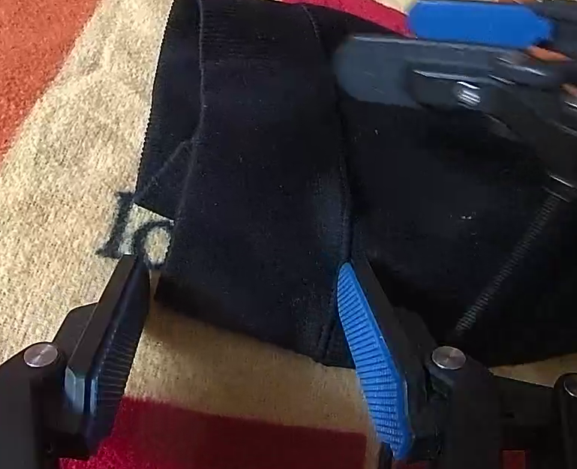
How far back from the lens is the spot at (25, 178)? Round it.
Approx. 5 in

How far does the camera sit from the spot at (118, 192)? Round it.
Approx. 5 in

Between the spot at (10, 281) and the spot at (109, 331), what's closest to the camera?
The spot at (109, 331)

